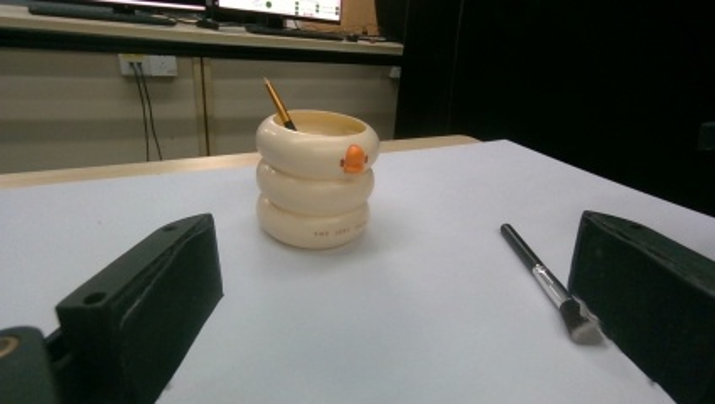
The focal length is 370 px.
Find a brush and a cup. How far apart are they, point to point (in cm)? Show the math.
Brush: pixel (538, 273), depth ~ 30.4 cm
Cup: pixel (316, 180), depth ~ 28.0 cm
Difference across the image ~ 19.9 cm
Depth difference = 30.4 - 28.0 = 2.4 cm
Total distance = sqrt(difference across the image**2 + depth difference**2) = sqrt(19.9**2 + 2.4**2) = 20.0 cm
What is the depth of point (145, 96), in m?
1.262
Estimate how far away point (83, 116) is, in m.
1.183
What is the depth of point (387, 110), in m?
1.963
